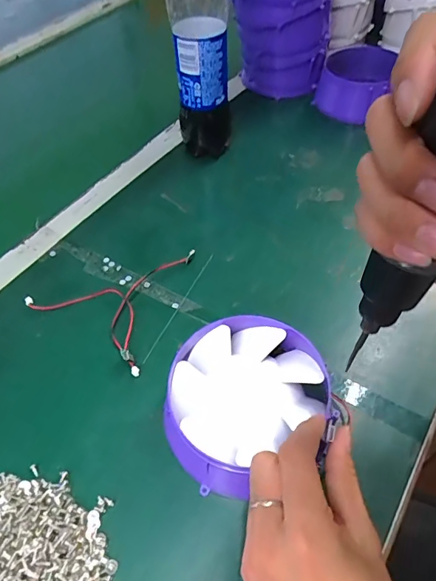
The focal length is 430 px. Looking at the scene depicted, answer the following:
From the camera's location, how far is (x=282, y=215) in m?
0.472

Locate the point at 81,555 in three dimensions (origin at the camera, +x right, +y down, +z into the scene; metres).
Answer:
(-0.088, 0.171, 0.276)

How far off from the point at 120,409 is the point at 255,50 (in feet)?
1.567

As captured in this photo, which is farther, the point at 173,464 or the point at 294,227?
the point at 294,227

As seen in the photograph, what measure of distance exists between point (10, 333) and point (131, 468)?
0.553ft

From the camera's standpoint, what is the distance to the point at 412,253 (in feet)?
0.580

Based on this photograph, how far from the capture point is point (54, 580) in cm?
26.4

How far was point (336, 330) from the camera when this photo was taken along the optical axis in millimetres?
376

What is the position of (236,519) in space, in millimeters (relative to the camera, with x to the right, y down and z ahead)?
(13, 158, 296)

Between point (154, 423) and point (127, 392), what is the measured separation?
3.7cm

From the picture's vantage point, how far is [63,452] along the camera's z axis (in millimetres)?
323

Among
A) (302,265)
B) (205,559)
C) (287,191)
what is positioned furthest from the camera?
(287,191)

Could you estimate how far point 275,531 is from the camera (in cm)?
21.7

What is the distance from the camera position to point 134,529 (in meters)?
0.291

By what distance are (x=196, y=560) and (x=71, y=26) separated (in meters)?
0.861

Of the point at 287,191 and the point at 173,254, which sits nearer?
the point at 173,254

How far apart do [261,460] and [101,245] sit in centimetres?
29.0

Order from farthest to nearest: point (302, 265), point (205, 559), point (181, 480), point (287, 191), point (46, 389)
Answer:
point (287, 191) > point (302, 265) > point (46, 389) > point (181, 480) > point (205, 559)

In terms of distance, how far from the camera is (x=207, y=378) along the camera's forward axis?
12.26 inches

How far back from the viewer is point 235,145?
1.784 feet

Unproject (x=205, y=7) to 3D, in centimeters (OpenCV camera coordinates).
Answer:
(-1.1, -26.6, 40.2)

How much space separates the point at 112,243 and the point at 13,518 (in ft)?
0.865
